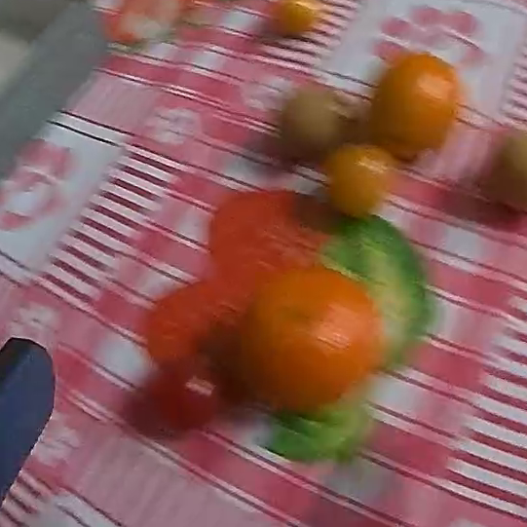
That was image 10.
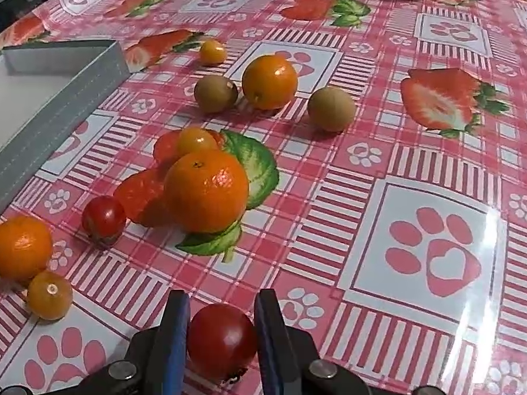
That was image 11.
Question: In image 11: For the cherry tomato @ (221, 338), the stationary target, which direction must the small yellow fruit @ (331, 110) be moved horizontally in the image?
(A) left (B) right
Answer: A

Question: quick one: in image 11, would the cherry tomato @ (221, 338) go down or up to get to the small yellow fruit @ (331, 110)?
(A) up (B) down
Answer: A

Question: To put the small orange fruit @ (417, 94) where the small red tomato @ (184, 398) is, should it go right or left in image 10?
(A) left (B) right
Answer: A

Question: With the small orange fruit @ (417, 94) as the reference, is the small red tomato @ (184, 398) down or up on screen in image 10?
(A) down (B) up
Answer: A

